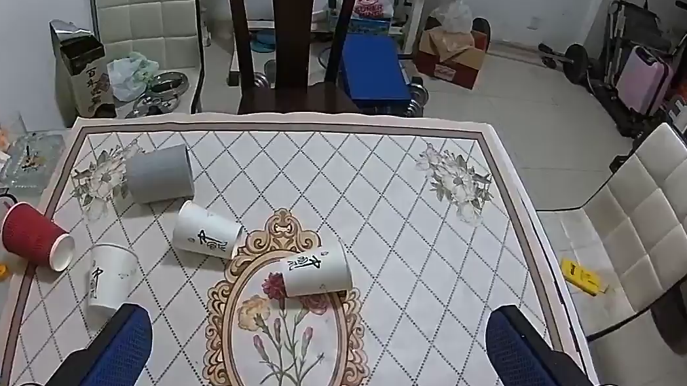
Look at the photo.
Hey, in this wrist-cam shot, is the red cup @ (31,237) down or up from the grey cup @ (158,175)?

Down

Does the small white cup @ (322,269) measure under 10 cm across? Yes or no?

Yes

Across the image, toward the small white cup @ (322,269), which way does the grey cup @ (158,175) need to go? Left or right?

Right

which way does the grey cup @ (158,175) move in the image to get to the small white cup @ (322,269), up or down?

Down

